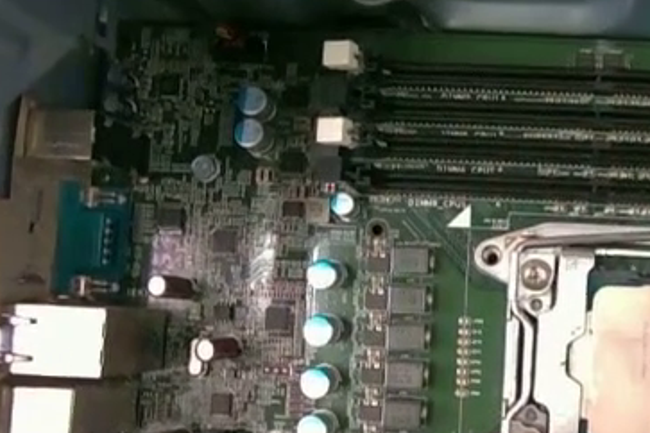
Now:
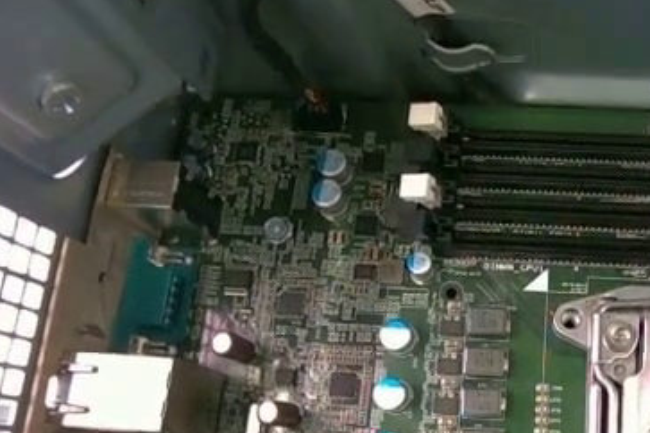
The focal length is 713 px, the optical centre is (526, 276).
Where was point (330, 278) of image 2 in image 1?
[260, 215]
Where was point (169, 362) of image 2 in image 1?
[102, 312]
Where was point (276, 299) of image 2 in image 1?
[210, 237]
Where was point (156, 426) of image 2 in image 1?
[96, 373]
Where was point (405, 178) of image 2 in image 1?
[321, 121]
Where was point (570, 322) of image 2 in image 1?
[491, 258]
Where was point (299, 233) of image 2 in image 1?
[228, 171]
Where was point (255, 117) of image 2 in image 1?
[174, 47]
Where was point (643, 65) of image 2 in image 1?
out of view
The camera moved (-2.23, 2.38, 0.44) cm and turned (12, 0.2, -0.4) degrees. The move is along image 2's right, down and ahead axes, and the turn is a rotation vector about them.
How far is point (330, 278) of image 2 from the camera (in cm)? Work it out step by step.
Match in image 1: (260, 215)
Lens distortion: small
With the camera's turn undone = (260, 215) rotated by (-12, -0.2, 0.4) degrees = (256, 363)
Shift in y = 363 - 278 = 85 px
Pixels from centre = 363 - 276 = 87 px
Depth = (focal length * move down - pixels from centre * move ahead) / shift = (713 * 2.38 - 87 * 0.44) / 85 = (1696.94 - 38.28) / 85 = 1658.66 / 85 = 19.5 cm
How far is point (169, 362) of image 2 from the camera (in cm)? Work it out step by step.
Match in image 1: (102, 312)
Lens distortion: small
With the camera's turn undone = (102, 312) rotated by (-12, -0.2, 0.4) degrees = (84, 463)
Shift in y = 463 - 362 = 101 px
Pixels from centre = 463 - 276 = 187 px
Depth = (focal length * move down - pixels from centre * move ahead) / shift = (713 * 2.38 - 187 * 0.44) / 101 = (1696.94 - 82.28) / 101 = 1614.66 / 101 = 16.0 cm
